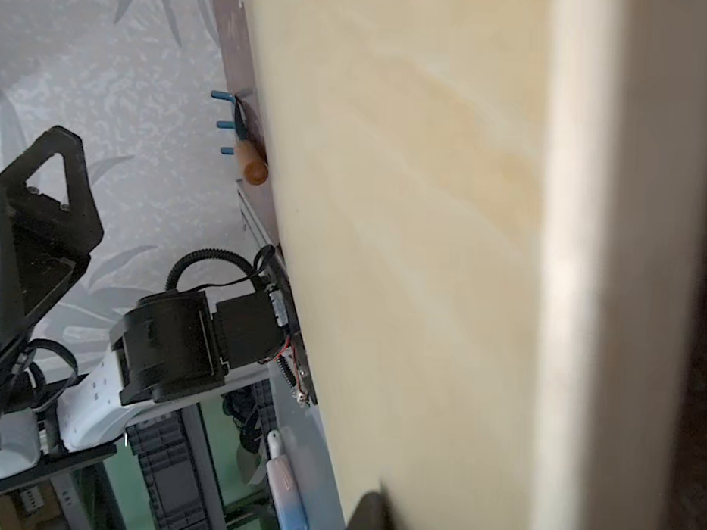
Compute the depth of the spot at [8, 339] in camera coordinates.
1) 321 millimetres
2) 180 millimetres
1
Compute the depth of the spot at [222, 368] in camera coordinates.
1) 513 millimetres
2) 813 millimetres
1
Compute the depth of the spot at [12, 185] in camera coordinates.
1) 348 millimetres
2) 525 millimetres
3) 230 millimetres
1
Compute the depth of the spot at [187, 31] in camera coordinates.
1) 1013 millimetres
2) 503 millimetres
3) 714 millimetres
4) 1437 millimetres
3
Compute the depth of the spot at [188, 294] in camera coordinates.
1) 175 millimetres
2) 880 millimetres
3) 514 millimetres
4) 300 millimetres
3
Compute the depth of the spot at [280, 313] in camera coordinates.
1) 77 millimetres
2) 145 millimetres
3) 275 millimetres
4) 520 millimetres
4
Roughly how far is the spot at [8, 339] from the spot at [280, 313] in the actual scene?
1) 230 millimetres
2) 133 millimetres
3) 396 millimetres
1
